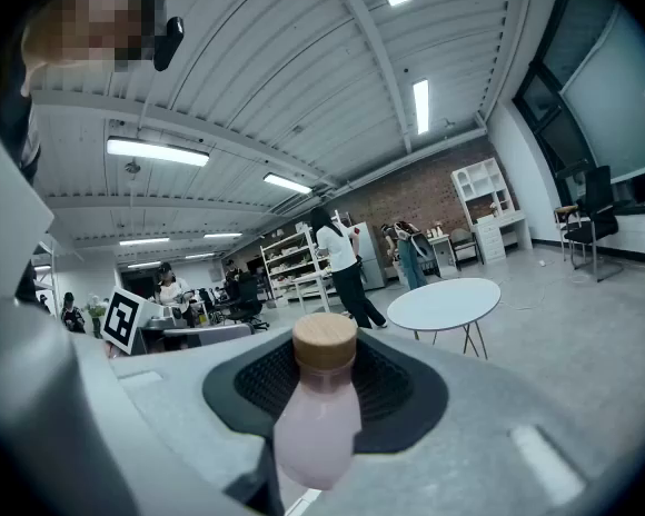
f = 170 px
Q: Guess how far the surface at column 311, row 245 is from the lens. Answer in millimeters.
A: 4431 millimeters
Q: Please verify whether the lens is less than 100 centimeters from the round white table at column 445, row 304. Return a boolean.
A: true
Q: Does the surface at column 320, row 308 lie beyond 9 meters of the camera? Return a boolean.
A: false
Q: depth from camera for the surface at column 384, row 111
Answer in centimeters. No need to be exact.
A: 200 centimeters
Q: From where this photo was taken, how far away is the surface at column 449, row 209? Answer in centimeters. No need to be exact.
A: 304 centimeters
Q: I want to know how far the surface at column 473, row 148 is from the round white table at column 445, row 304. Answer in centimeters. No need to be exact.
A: 424 centimeters
